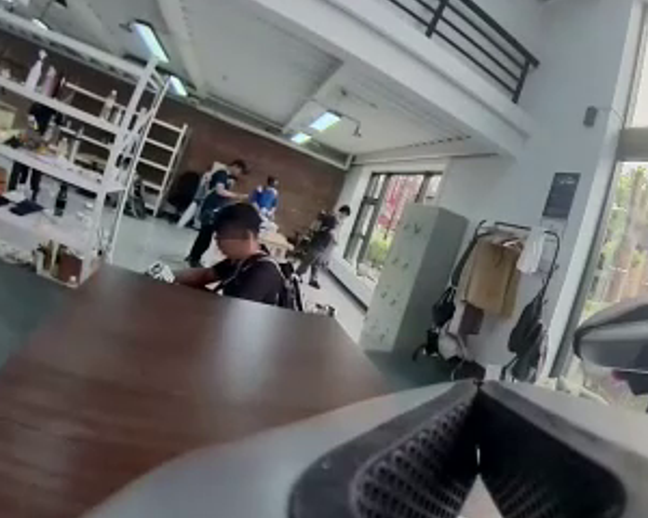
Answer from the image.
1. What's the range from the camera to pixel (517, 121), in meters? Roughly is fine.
Roughly 2.7 meters
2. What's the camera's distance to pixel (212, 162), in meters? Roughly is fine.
Roughly 6.9 meters
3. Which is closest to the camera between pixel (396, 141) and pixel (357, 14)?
Pixel (357, 14)
